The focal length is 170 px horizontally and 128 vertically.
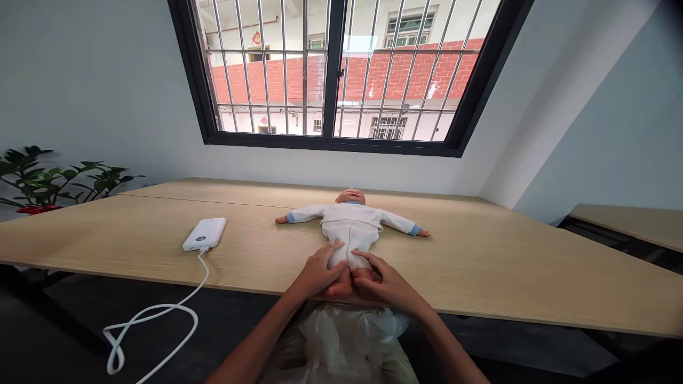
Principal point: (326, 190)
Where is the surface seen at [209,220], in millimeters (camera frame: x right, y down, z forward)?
(-357, 120, 512)

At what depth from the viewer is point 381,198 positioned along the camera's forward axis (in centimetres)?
105.0

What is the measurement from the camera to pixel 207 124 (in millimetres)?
928

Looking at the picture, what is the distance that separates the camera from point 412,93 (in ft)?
11.476

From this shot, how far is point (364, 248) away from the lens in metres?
0.401

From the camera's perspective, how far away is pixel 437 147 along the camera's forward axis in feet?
3.104

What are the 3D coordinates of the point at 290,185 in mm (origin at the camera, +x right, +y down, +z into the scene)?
(-270, -52, 1253)

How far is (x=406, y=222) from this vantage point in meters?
0.529

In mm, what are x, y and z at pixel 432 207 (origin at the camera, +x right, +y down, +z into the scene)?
(560, 114, 895)

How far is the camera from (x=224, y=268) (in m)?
0.364

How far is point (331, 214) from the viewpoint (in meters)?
0.535

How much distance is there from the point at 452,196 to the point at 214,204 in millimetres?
1316

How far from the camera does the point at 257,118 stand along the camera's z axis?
17.548ft

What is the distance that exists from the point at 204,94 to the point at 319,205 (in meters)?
0.985

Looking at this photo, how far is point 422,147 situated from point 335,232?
0.929 m

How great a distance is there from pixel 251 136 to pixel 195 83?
1.339ft

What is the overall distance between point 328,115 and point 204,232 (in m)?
0.858
